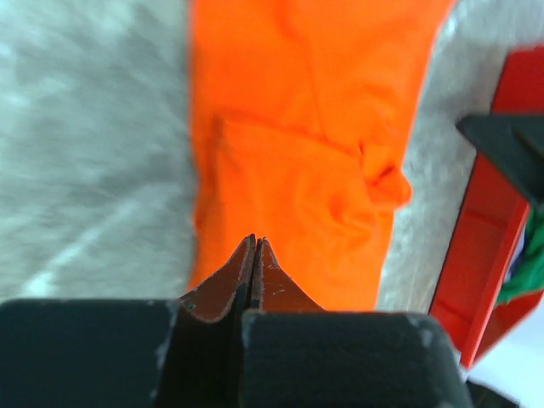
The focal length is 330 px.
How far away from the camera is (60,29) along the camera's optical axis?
0.478ft

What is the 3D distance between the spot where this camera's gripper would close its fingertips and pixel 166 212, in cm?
8.1

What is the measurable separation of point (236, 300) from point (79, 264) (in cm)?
14.4

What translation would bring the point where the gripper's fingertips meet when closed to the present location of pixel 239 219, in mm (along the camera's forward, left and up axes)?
(61, 14, 9)

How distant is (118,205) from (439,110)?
318 millimetres

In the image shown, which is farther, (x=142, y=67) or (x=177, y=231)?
(x=177, y=231)

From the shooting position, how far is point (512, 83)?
0.38 m

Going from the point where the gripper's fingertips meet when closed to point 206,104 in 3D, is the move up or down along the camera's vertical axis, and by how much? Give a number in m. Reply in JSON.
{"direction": "up", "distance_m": 0.076}

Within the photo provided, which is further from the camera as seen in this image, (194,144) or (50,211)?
(194,144)

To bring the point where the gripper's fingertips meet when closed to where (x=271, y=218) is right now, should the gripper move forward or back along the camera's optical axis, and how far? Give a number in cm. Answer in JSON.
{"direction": "forward", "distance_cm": 7.8}

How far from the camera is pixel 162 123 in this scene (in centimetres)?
18.5

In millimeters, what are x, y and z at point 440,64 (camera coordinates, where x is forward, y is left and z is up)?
(317, -163, 137)

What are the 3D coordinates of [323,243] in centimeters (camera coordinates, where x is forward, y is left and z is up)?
(27.2, -4.3, -3.0)

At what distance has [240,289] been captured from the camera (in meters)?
0.09

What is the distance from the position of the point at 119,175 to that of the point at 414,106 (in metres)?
0.26

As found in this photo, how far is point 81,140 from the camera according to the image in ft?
0.54

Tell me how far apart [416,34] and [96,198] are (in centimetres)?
26.2

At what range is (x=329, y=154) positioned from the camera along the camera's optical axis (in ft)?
0.79

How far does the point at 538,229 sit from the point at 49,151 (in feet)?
1.64

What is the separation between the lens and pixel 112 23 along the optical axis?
0.511 feet

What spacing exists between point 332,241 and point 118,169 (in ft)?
0.57

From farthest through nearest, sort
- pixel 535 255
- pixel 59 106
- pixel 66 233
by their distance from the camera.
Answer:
1. pixel 535 255
2. pixel 66 233
3. pixel 59 106

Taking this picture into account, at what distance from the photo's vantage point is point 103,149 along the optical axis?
0.17 m

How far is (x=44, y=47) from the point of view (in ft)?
0.47

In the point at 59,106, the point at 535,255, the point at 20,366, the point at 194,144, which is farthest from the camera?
the point at 535,255

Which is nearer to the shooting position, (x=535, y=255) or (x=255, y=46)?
(x=255, y=46)

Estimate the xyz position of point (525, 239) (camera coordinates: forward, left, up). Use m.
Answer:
(0.413, -0.320, -0.042)
